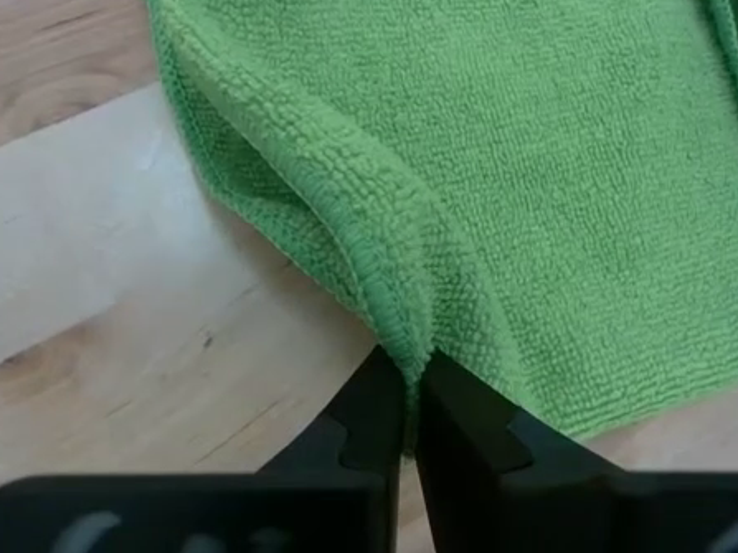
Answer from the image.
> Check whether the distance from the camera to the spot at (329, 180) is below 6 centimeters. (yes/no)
No.
